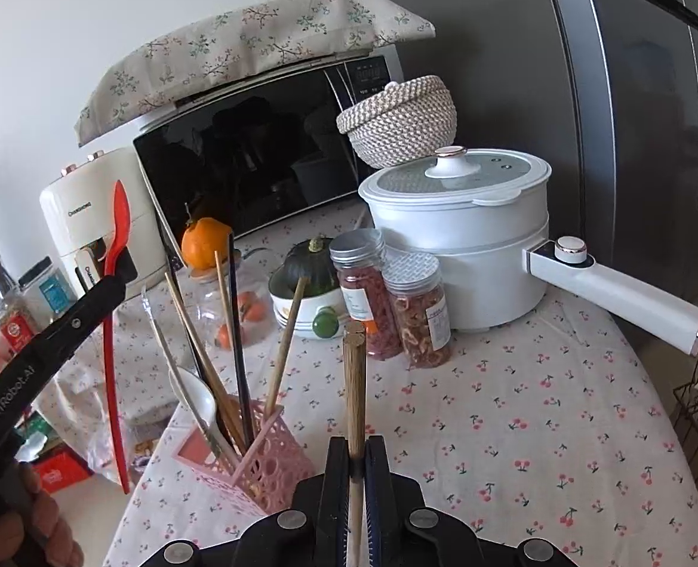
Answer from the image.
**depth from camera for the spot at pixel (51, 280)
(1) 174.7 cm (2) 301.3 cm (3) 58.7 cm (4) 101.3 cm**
3

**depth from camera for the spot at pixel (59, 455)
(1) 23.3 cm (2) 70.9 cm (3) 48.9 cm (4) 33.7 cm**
2

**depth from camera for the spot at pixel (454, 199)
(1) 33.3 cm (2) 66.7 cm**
1

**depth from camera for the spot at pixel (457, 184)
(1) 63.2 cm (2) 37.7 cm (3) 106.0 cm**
2

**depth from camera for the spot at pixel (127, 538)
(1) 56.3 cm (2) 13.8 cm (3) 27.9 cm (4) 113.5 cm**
3

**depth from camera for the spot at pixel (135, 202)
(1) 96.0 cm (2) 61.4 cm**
2

